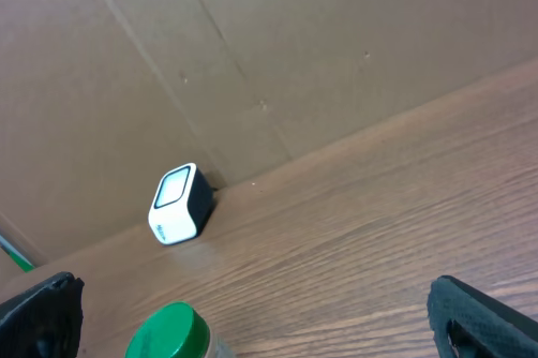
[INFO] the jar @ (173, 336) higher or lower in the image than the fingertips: Lower.
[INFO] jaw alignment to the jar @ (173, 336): Left by 7.2 centimeters and down by 16.3 centimeters.
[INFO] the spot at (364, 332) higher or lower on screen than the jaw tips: Lower.
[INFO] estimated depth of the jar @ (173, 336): 27.0 centimeters.
